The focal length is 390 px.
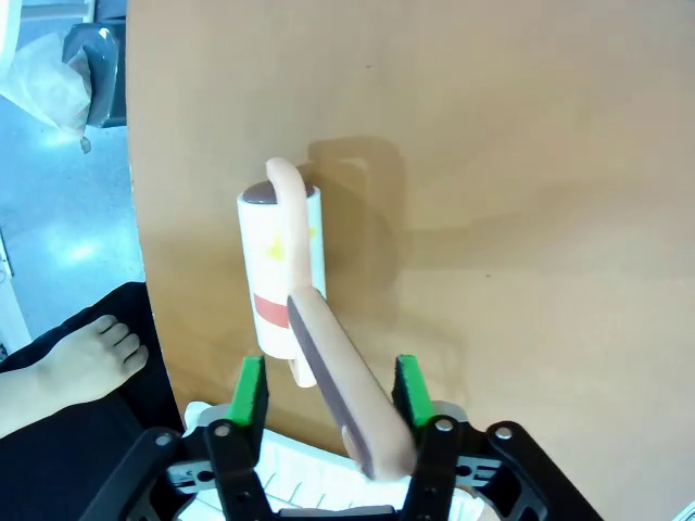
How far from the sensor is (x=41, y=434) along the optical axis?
396 mm

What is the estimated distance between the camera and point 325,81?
20.8cm

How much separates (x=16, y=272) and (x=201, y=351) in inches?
119.49

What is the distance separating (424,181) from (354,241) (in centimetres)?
6.1

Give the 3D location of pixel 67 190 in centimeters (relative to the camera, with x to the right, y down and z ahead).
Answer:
(-131.3, -36.3, 148.9)

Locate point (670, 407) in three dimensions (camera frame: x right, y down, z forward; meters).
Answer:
(0.254, 0.110, 0.219)

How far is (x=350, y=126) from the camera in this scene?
0.711ft

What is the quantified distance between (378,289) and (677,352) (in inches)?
8.82

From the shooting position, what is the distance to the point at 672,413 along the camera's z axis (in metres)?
0.220

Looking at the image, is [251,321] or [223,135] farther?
[251,321]

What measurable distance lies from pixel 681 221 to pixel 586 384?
13.4 cm

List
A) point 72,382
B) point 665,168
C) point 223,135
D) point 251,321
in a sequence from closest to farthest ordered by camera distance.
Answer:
point 665,168, point 223,135, point 251,321, point 72,382

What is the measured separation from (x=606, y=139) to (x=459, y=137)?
82 mm

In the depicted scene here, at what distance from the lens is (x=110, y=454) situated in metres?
0.458

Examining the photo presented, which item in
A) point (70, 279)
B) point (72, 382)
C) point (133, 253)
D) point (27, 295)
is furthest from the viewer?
point (27, 295)

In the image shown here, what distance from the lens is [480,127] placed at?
7.57 inches

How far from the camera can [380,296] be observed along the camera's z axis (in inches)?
10.42

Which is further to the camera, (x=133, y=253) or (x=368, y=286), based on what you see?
(x=133, y=253)

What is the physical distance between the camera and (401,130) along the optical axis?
0.208 m

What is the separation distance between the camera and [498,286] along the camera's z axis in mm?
231

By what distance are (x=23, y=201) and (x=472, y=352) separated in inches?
100.48

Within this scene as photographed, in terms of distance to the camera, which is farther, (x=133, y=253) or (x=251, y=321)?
(x=133, y=253)

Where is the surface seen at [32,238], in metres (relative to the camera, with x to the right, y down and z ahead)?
(-1.960, -0.184, 1.871)
